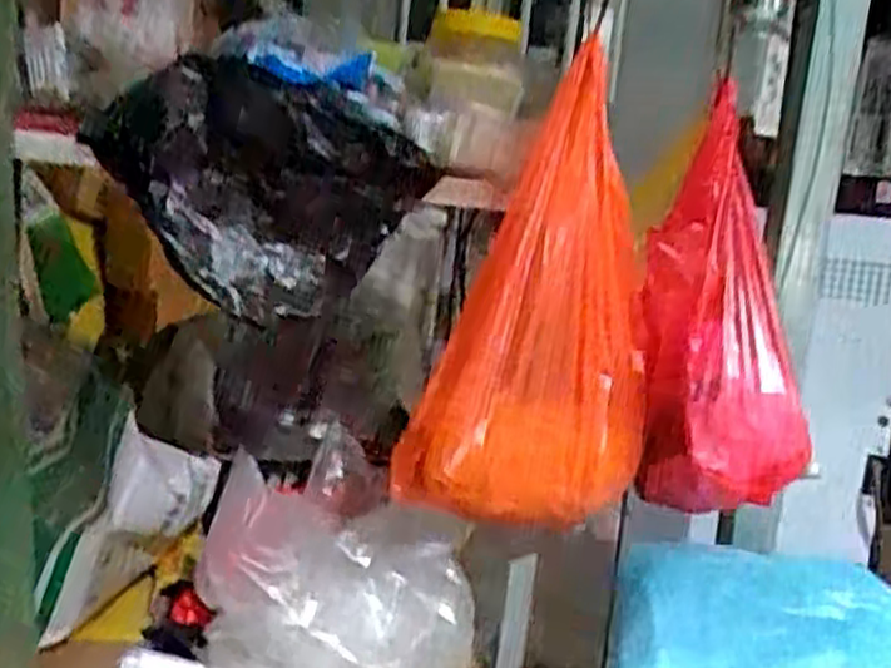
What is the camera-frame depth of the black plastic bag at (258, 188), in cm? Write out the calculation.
Edges: (134, 82), (357, 282)
Physical span across the line of sight ≈ 31.4 cm
Span in pixels = √((357 − 134)² + (282 − 82)²) = 300 px
Focal length ≈ 990 px
Depth = focal length × physical span ÷ span in pixels = 990 × 31.4 ÷ 300 = 103.6 cm
